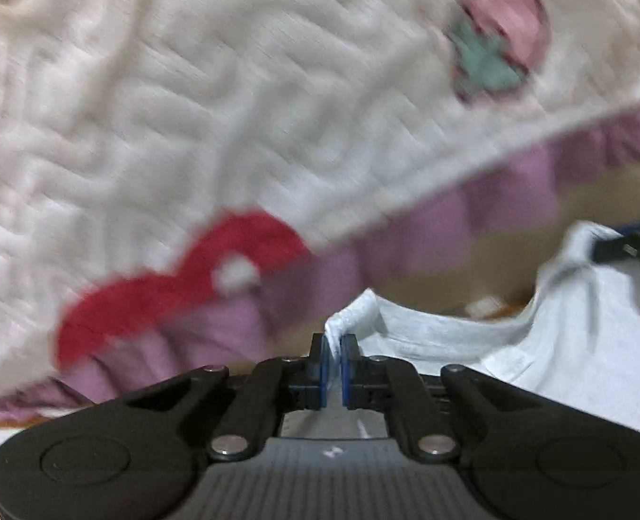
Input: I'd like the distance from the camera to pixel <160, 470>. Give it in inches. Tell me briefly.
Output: Roughly 2.0 inches.
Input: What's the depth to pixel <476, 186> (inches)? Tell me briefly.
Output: 7.2 inches, roughly.
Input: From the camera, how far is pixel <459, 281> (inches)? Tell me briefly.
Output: Estimated at 9.1 inches.
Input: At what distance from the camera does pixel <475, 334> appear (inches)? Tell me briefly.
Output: Its depth is about 7.4 inches.
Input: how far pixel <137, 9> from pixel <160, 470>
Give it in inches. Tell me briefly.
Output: Best guess: 6.2 inches.
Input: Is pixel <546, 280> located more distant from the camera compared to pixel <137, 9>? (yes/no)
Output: Yes
